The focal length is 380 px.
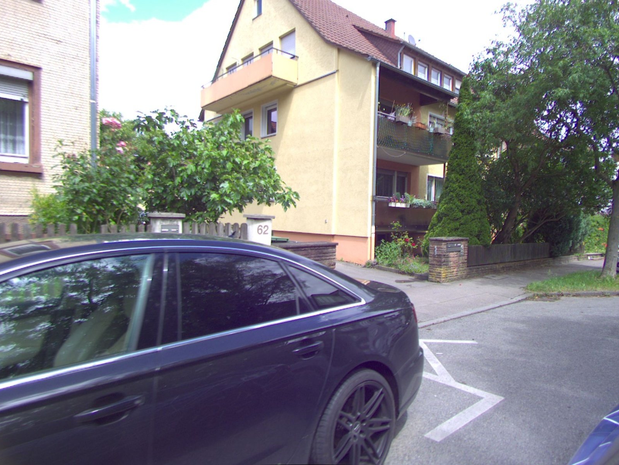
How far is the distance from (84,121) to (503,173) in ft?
46.6

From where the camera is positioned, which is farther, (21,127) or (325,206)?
(325,206)

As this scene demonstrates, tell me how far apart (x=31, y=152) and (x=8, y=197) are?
2.77 ft

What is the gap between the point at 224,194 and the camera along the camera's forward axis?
27.8ft

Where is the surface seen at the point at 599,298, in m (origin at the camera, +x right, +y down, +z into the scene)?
(6.53, 1.43, 8.71)

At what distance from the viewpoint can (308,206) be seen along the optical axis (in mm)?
14851

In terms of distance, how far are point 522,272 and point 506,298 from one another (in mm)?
4801

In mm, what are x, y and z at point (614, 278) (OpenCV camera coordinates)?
(8034, 1156, 10163)

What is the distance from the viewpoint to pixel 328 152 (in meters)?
14.0

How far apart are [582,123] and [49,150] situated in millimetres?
13005

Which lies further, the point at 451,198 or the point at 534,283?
the point at 451,198

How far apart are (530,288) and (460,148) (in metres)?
4.85

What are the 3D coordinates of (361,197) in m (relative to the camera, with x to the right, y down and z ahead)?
(1.77, -1.13, 12.96)

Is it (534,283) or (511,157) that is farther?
(511,157)

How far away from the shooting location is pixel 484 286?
9.86 meters

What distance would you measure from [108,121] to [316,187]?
918cm

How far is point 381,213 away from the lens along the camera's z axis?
13.2m

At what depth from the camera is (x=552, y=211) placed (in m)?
15.3

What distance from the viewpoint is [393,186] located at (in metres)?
16.5

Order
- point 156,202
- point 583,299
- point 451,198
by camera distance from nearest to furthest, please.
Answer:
1. point 583,299
2. point 156,202
3. point 451,198

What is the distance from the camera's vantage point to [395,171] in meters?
16.5

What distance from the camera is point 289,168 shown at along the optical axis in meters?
15.8

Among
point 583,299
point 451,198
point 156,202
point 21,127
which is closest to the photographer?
point 21,127
